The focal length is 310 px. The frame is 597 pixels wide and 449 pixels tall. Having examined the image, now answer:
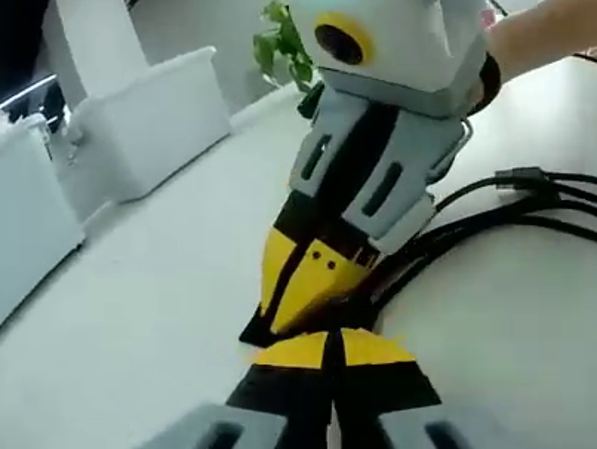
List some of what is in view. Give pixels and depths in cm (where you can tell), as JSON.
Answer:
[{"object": "round white table", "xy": [147, 308], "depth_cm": 24.5}, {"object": "potted plant", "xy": [280, 57]}, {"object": "black Velcro strap", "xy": [261, 332], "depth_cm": 17.0}]

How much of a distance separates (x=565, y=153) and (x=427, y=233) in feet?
0.43

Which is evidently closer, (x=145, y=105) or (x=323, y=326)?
(x=323, y=326)

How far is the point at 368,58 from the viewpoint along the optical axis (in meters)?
0.11

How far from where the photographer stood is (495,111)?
0.879 ft

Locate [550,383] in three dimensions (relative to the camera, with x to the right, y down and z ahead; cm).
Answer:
(8.8, 6.4, 7.6)

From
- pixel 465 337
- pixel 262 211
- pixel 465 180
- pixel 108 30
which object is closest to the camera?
pixel 465 337

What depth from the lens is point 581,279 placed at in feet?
0.32

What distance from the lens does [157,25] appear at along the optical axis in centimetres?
312.5

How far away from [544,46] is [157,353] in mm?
344

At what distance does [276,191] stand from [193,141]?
469 mm

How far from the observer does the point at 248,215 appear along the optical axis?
1.030 ft

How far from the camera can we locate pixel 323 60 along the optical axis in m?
0.13

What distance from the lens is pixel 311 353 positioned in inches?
3.81

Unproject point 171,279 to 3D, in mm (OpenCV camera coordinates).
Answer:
(-119, 53, 273)

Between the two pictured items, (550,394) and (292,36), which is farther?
(292,36)

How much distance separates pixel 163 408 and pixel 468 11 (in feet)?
0.80

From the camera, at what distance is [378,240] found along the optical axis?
5.14 inches
